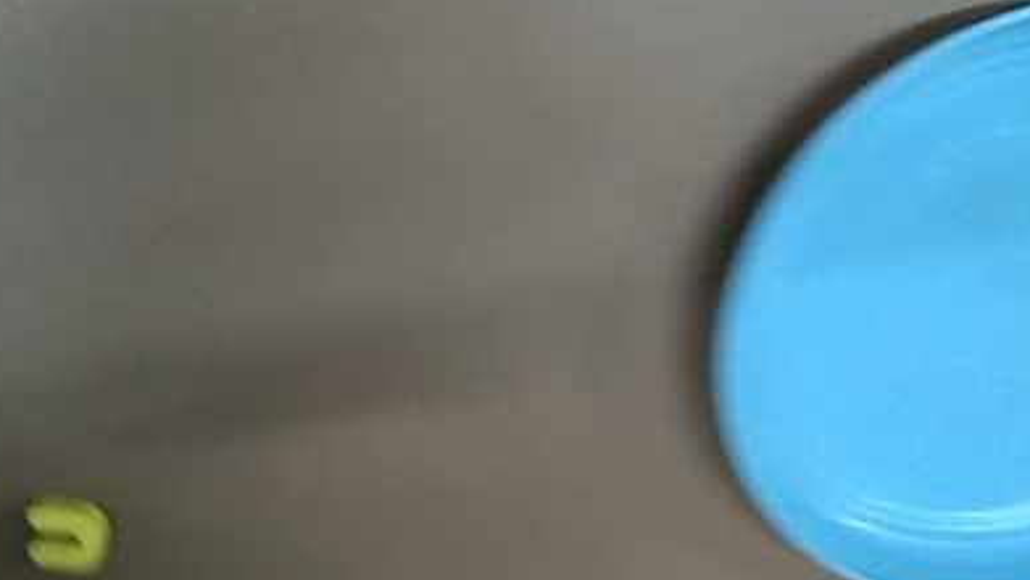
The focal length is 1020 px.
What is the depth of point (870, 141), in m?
0.292
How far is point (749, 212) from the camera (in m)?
0.309
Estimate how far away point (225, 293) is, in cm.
31.8
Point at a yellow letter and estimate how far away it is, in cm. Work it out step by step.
Position in the image: (67, 533)
Endpoints: (68, 496), (68, 573)
Size in the image = 573 - 496 = 77 px
Physical size ≈ 2.7 cm
Distance from the camera = focal length × physical size / size in the image = 1020 × 2.7 / 77 = 35.8 cm
